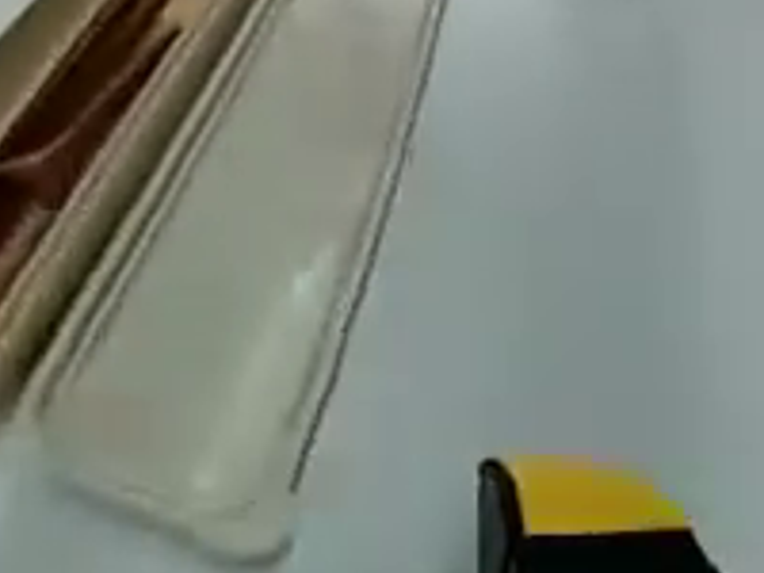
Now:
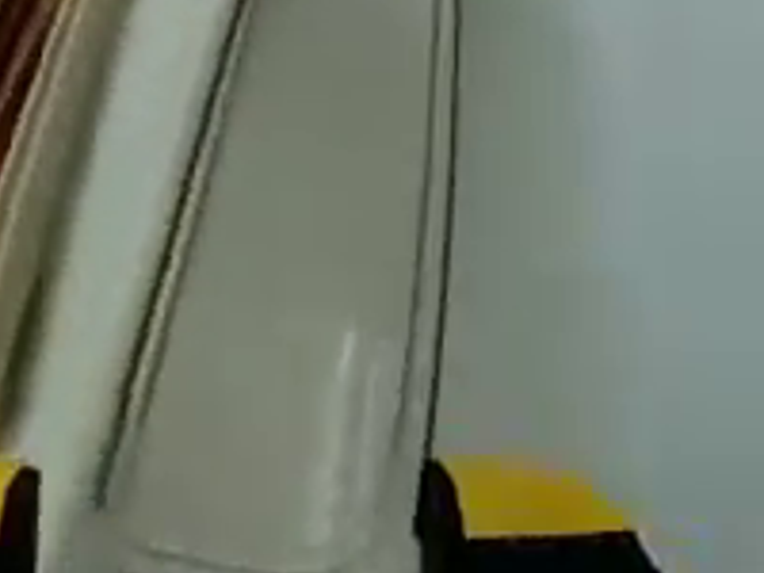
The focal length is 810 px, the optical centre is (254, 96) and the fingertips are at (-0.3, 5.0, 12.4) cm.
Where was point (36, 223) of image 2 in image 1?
[86, 245]
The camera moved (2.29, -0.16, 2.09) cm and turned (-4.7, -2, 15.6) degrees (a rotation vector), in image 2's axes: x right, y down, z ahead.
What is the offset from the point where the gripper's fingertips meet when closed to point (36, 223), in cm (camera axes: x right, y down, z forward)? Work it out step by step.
Same point in image 1: (86, 245)
Lens distortion: small
Corrected for the turn = (86, 245) rotated by (4.7, 2, -15.6) degrees = (153, 212)
Shift in x = 153 - 36 = 117 px
Pixels from centre = 153 - 254 = -101 px
Depth = (focal length * move right - pixels from centre * move ahead) / shift = (810 * 2.29 - (-101) * 2.09) / 117 = (1854.9 - (-211.09)) / 117 = 2065.99 / 117 = 17.7 cm
Right of the camera ~ -4.9 cm
Down from the camera ~ 2.9 cm
Offset = (right, down, depth) - fingertips = (-4.9, 2.9, 17.7) - (-0.3, 5.0, 12.4) = (-4.6, -2.1, 5.3) cm
If I closed now, would that point be between the fingertips? no
